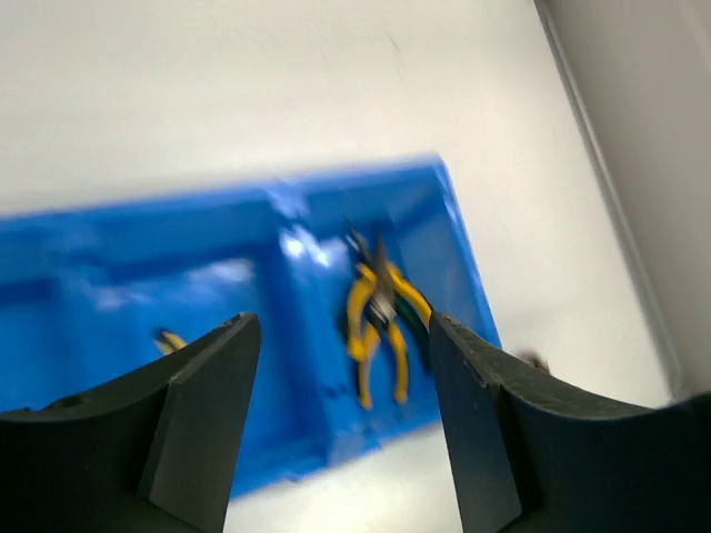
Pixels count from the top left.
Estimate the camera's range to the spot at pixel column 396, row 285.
Its depth is about 42.5 centimeters.
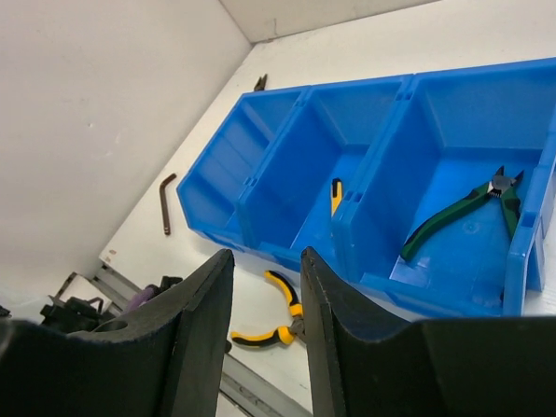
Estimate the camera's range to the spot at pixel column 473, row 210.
Its depth is about 39.5 centimeters.
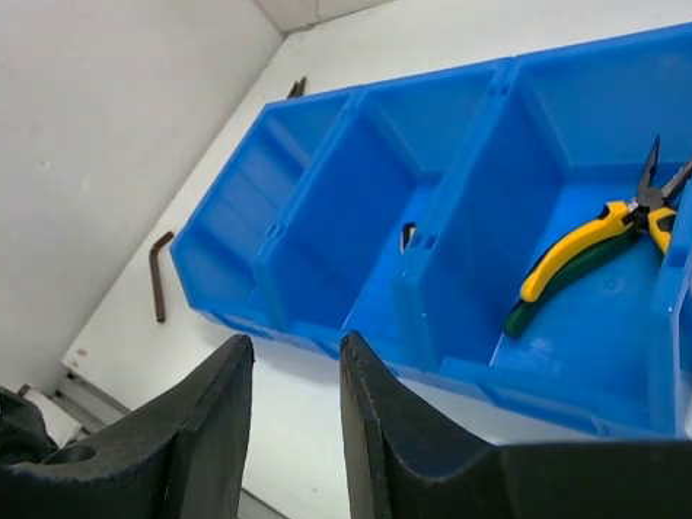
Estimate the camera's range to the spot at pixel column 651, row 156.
Its depth is about 40.9 centimeters.
